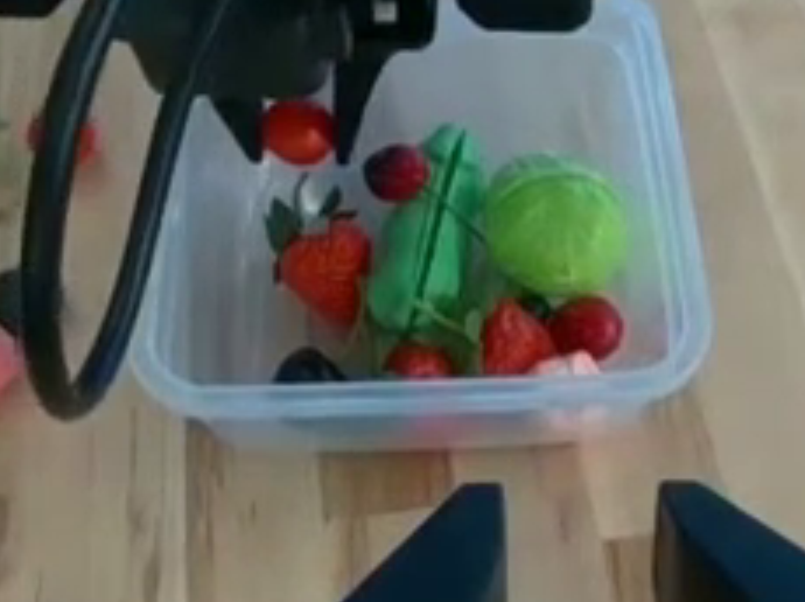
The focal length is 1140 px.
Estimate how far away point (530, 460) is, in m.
0.379
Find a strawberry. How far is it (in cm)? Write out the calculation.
Location: (320, 246)
Endpoints: (275, 268), (369, 256)
Size in pixels = √((369 - 275)² + (268 - 256)²) = 95 px
Physical size ≈ 3.3 cm
Depth = focal length × physical size / size in pixels = 1140 × 3.3 / 95 = 39.6 cm
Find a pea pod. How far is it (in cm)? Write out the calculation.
Location: (421, 267)
Endpoints: (389, 220), (470, 242)
Size in pixels = √((470 - 389)² + (242 - 220)²) = 84 px
Physical size ≈ 2.9 cm
Depth = focal length × physical size / size in pixels = 1140 × 2.9 / 84 = 39.4 cm
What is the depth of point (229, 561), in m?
0.360
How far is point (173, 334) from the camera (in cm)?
33.1
